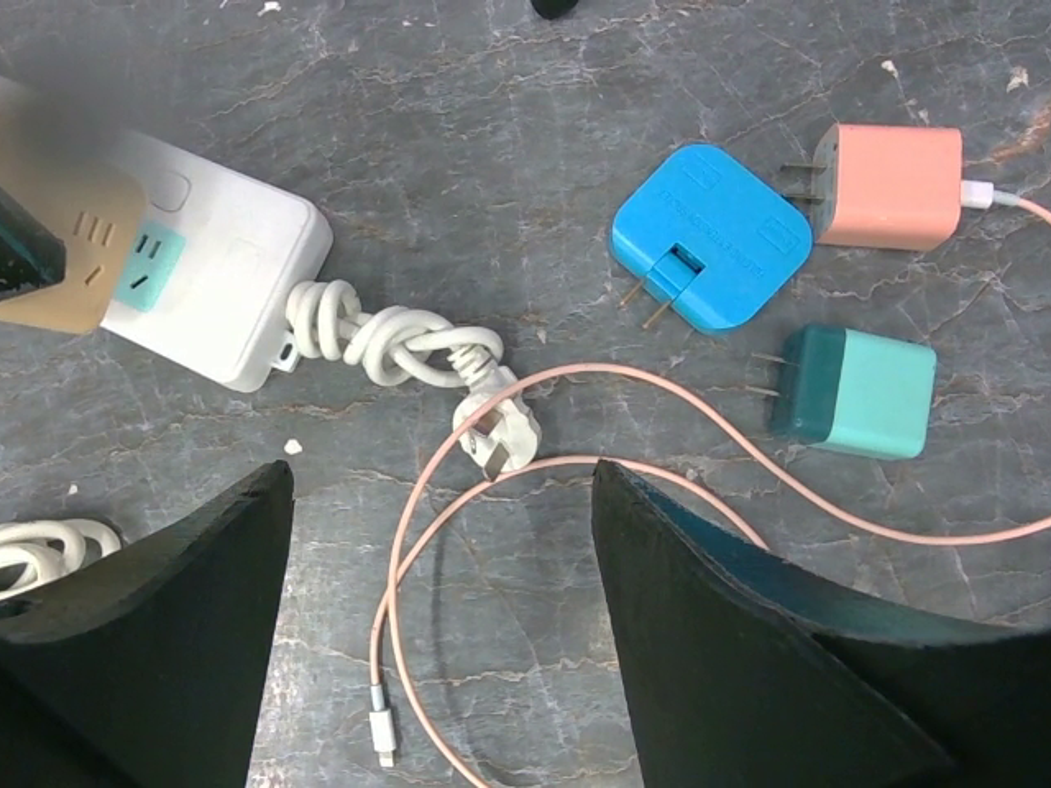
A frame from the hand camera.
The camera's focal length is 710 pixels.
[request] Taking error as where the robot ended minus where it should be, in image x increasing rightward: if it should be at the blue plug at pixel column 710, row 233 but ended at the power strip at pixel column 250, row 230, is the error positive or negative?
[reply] Negative.
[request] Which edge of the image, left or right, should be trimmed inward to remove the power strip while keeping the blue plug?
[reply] Left.
